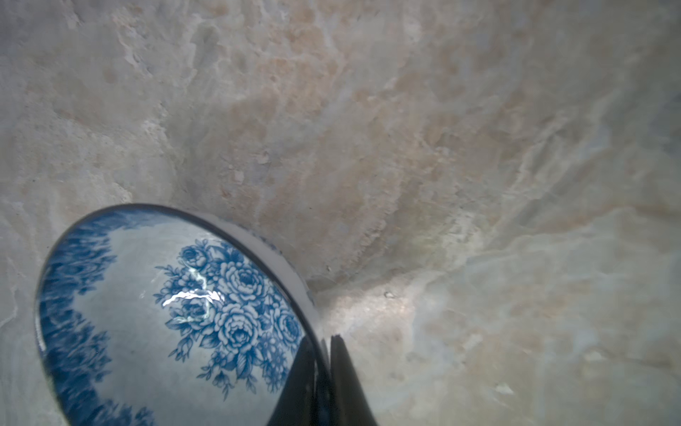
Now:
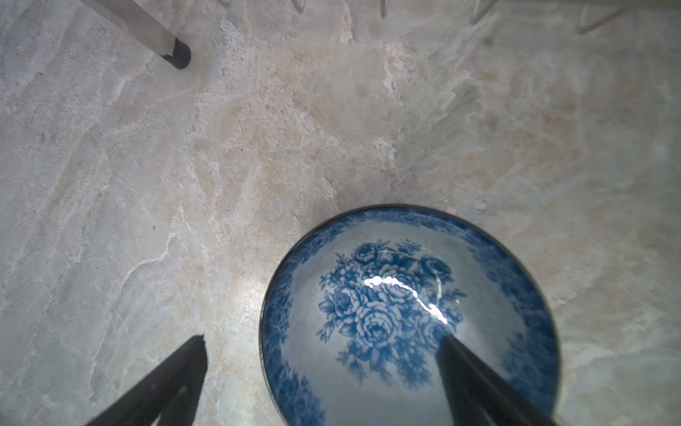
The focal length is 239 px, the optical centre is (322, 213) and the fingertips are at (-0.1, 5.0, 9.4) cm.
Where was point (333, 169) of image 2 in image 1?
[119, 171]
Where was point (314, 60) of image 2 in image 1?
[55, 59]
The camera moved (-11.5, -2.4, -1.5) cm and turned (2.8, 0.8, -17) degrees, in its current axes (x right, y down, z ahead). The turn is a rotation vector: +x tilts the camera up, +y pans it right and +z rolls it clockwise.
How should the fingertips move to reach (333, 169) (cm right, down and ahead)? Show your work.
Match in image 1: (119, 171)
Lens distortion: small
Without the rotation = (119, 171) rotated by (-2.8, -0.8, 17) degrees = (136, 125)
Shift in x = 136 - 333 = -197 px
Pixels from centre = 136 - 322 = -186 px
Depth = (focal length * move right - pixels from centre * move ahead) / shift = (239 * (-11.5) - (-186) * (-1.5)) / (-197) = (-2748.5 - 279) / (-197) = -3027.5 / (-197) = 15.4 cm
Right of the camera ≈ 0.7 cm
Down from the camera ≈ -2.6 cm
From the fingertips = (right, down, depth) - fingertips = (0.7, -2.6, 15.4) - (-0.1, 5.0, 9.4) = (0.8, -7.6, 6.0) cm
Between the fingers? no
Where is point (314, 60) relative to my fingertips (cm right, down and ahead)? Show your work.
Match in image 1: (55, 59)
Lens distortion: small
Without the rotation = (55, 59) rotated by (-2.8, -0.8, 17) degrees = (112, 4)
Shift in x = 112 - 314 = -202 px
Pixels from centre = 112 - 322 = -210 px
Depth = (focal length * move right - pixels from centre * move ahead) / shift = (239 * (-11.5) - (-210) * (-1.5)) / (-202) = (-2748.5 - 315) / (-202) = -3063.5 / (-202) = 15.2 cm
Right of the camera ≈ -0.5 cm
Down from the camera ≈ -9.2 cm
From the fingertips = (right, down, depth) - fingertips = (-0.5, -9.2, 15.2) - (-0.1, 5.0, 9.4) = (-0.4, -14.2, 5.8) cm
Between the fingers? no
